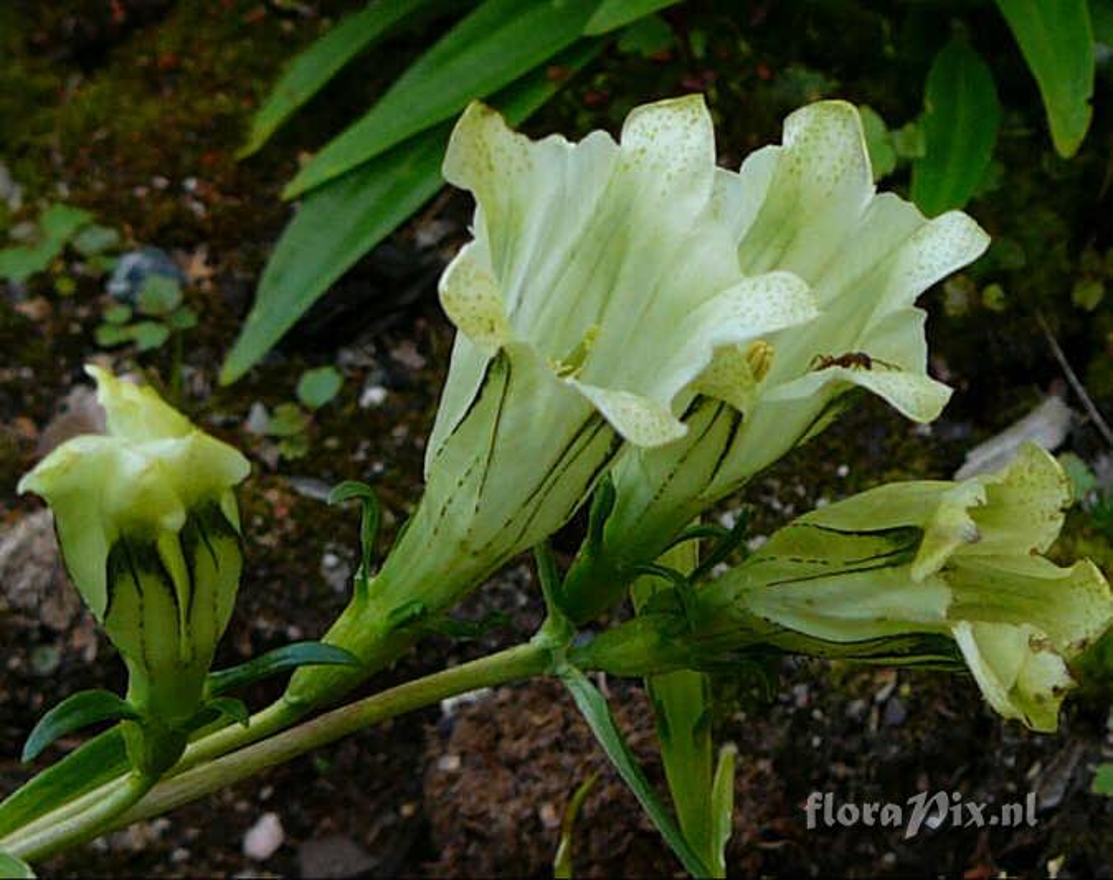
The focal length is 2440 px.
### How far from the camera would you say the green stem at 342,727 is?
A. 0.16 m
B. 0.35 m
A. 0.16 m

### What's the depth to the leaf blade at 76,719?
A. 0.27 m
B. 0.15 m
B. 0.15 m

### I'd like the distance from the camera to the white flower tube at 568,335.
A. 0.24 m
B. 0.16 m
B. 0.16 m

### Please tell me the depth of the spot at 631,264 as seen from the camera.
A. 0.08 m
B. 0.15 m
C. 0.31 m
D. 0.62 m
B. 0.15 m

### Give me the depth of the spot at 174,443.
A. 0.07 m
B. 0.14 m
B. 0.14 m

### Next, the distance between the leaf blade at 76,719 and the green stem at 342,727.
0.02 m

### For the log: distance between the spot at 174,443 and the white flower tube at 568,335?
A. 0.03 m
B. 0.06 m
A. 0.03 m

